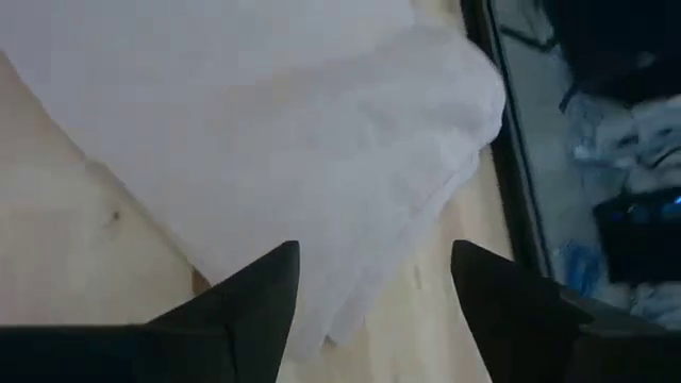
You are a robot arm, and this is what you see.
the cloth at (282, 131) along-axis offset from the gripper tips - 9.2 cm
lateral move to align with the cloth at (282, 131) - 4.3 cm to the left
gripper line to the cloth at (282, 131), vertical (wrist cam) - 2.1 cm up
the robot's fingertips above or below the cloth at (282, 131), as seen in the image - below
